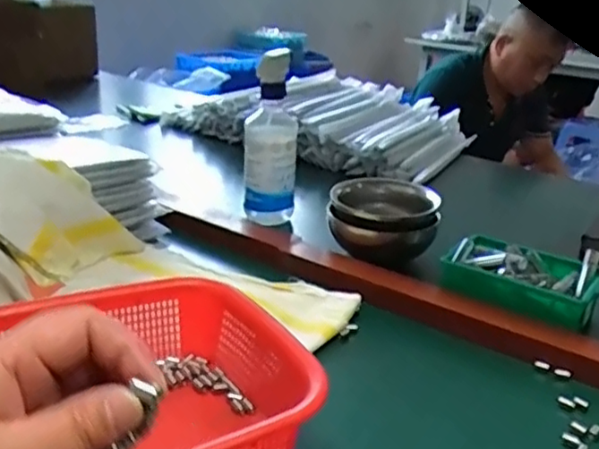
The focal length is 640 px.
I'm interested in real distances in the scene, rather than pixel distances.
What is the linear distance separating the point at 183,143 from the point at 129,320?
82.4 centimetres

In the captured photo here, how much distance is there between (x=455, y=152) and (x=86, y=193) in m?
0.734

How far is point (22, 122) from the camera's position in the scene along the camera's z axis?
0.821 m

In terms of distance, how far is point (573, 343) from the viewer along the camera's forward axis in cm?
62.2

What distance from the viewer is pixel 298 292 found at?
669 mm

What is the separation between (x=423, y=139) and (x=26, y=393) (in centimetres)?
100.2

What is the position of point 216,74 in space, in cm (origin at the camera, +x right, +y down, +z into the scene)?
(-34.9, -62.8, 269.1)

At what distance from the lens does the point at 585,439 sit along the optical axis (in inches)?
19.02

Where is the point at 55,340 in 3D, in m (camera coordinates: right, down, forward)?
(-0.091, 0.043, 0.240)

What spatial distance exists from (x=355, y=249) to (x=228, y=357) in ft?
0.899

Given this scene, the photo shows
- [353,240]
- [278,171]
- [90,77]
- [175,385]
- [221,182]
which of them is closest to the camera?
[175,385]

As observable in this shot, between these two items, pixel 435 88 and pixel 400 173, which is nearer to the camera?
pixel 400 173

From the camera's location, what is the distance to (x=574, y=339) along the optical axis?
625mm

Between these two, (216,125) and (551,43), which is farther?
(551,43)

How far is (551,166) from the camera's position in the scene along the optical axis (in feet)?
6.699

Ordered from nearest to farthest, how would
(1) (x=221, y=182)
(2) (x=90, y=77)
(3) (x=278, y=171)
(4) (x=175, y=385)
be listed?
(4) (x=175, y=385) < (3) (x=278, y=171) < (1) (x=221, y=182) < (2) (x=90, y=77)

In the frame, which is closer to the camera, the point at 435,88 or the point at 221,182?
the point at 221,182

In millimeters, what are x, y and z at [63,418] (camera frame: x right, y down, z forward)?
(-82, 67, 223)

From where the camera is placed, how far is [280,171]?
84.2cm

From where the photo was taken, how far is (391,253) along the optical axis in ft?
2.472

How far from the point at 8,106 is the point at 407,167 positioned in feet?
2.016

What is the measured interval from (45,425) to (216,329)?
1.012ft

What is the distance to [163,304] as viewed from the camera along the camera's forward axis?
1.726ft
